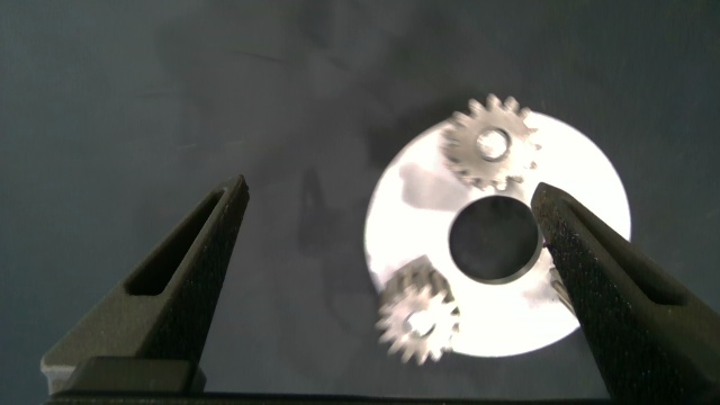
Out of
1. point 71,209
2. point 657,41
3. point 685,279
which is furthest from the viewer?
point 71,209

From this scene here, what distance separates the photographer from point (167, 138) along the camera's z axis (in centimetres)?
20.7

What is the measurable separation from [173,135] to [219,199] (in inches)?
4.80

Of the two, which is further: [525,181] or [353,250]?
[353,250]

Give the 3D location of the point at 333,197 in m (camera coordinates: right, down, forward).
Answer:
(-0.015, -0.003, 0.204)

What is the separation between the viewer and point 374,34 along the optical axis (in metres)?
0.185

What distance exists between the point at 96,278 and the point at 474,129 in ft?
0.803

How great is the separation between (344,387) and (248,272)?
0.309 feet

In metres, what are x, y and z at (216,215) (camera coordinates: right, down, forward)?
(-0.039, 0.004, 0.100)

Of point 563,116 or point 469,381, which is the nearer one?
point 563,116

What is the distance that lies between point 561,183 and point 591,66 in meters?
0.059

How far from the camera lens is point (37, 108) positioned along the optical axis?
0.697 feet

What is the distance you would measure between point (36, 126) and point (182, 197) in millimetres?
98

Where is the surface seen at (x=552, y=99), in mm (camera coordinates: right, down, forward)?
(97, -52, 183)

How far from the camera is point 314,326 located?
0.725ft

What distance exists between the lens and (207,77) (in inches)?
7.78

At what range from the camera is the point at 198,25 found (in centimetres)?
19.3

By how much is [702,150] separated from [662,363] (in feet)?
0.557

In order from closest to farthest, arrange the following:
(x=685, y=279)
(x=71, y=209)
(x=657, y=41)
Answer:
(x=657, y=41), (x=685, y=279), (x=71, y=209)

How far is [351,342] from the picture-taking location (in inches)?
8.69

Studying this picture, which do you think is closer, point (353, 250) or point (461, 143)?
point (461, 143)

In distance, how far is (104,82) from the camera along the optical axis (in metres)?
0.205

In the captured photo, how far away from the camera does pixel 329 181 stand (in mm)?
202
